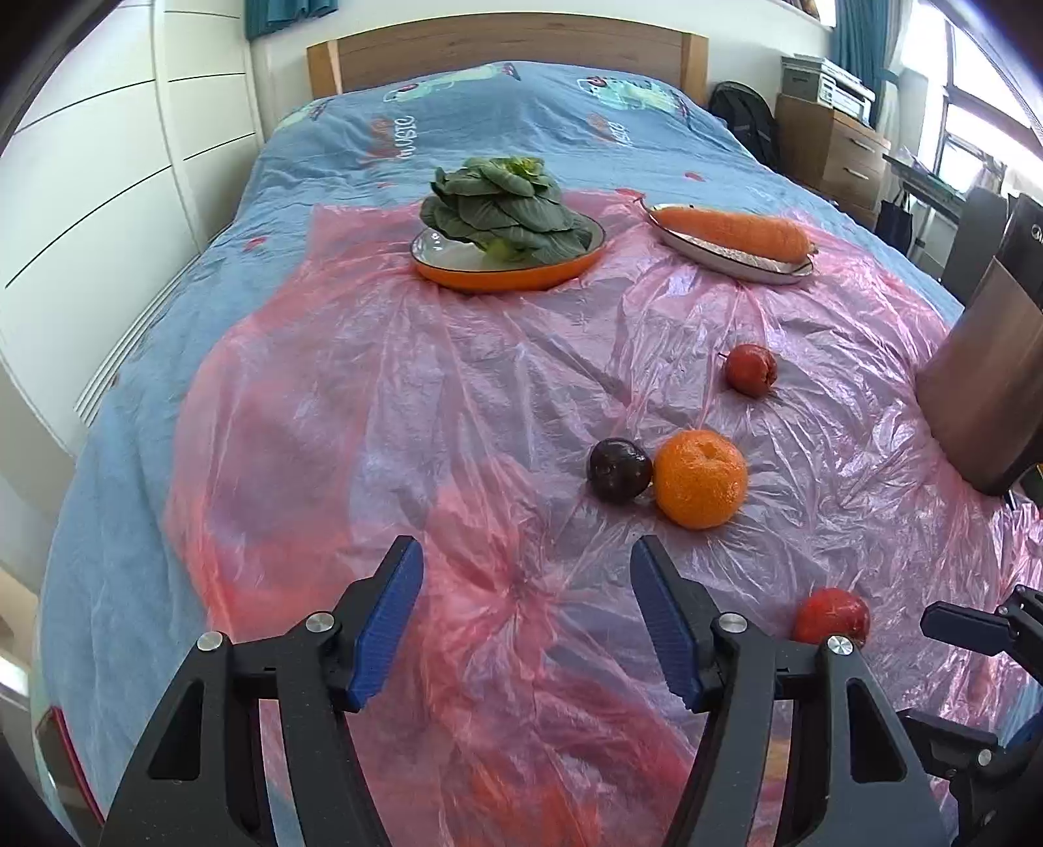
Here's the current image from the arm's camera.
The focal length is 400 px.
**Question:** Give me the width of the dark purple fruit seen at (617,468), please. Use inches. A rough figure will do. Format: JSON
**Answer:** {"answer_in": 1}

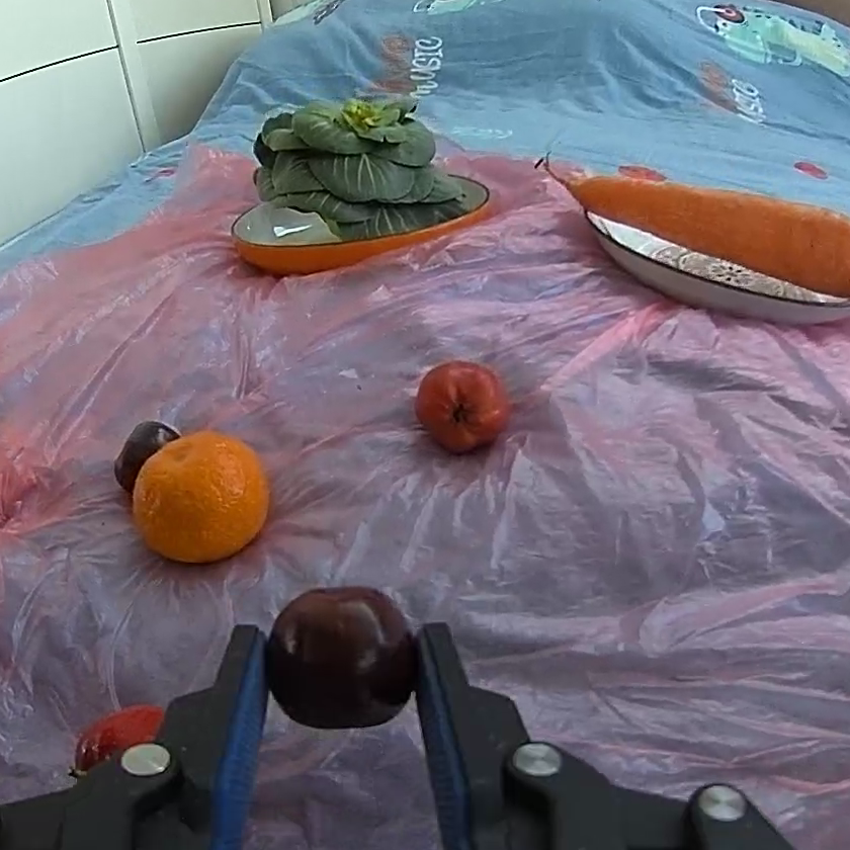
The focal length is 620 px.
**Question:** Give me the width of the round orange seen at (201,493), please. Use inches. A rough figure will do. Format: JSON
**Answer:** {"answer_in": 2}

